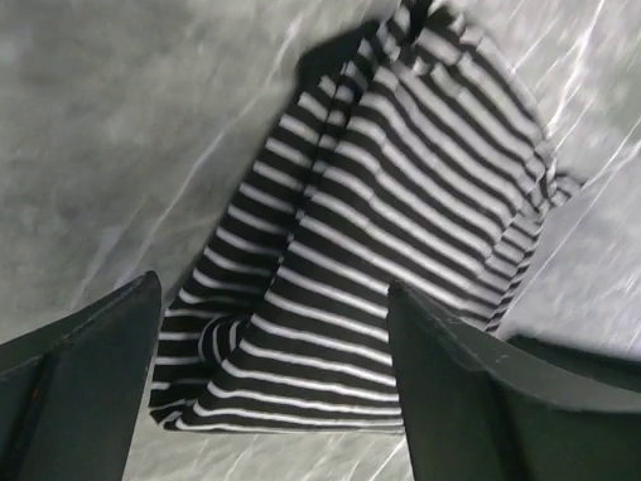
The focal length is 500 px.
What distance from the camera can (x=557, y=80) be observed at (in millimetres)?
288

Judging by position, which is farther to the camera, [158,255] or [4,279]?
[158,255]

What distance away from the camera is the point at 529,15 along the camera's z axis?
0.25m

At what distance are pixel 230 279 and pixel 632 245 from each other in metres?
0.46

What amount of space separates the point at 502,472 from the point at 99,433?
80mm

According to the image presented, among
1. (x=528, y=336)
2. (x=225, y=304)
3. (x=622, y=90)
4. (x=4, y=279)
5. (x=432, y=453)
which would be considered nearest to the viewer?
(x=432, y=453)

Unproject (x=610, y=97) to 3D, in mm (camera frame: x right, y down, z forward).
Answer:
(192, -95, 335)

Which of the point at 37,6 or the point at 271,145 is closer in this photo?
the point at 37,6

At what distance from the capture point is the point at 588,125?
13.18 inches

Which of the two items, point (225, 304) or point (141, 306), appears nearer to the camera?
point (141, 306)

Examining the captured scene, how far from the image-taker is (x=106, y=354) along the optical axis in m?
0.10

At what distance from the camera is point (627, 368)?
24.9cm

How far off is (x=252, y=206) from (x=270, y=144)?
0.083 feet

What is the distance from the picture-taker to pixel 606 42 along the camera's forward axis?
0.30 metres

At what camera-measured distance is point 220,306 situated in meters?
0.20

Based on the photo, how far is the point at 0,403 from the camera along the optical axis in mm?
67

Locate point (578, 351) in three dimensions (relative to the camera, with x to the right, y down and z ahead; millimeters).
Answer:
(134, 58, 265)

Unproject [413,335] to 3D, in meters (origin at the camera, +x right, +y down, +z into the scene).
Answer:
(0.022, 0.023, 0.122)

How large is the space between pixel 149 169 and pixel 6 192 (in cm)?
4.4

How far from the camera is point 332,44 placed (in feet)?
0.61

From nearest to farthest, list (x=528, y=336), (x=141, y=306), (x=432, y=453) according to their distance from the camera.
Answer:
(x=432, y=453) → (x=141, y=306) → (x=528, y=336)

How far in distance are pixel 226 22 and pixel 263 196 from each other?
0.215ft

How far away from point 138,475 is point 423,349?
180 mm
